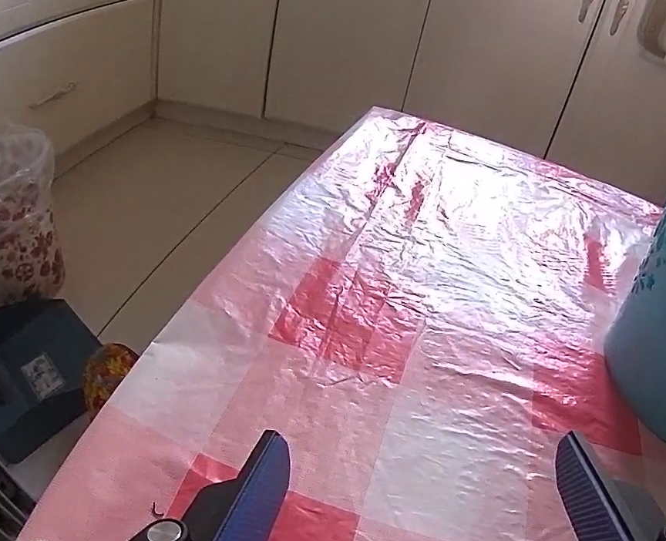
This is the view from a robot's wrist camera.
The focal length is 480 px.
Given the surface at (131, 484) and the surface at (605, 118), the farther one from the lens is the surface at (605, 118).
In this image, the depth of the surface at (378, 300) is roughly 20.9 cm.
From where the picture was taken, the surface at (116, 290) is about 81.7 cm away.
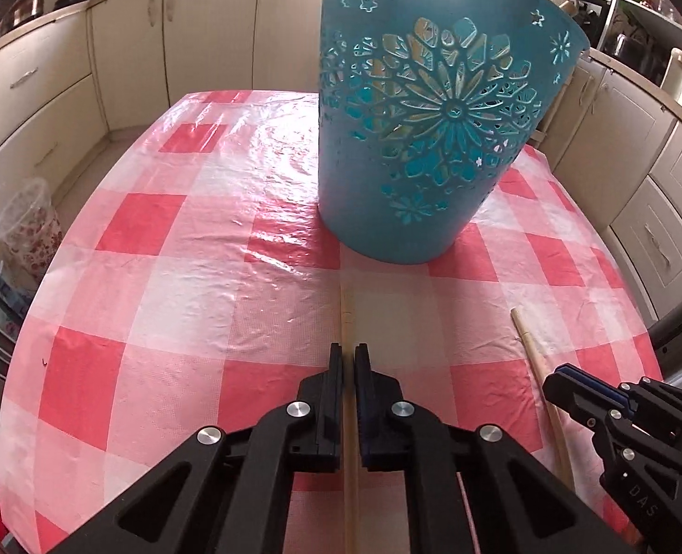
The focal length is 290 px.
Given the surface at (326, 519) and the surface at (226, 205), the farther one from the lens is the surface at (226, 205).
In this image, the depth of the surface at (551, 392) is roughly 11.8 cm.
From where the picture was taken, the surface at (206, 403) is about 10.5 cm away.
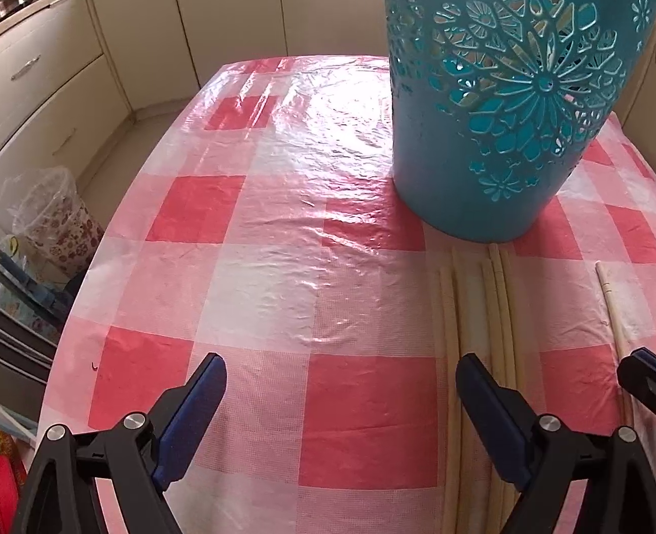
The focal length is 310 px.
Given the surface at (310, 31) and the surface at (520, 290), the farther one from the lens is the surface at (310, 31).
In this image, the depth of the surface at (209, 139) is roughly 21.8 cm.
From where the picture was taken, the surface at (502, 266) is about 14.9 cm away.
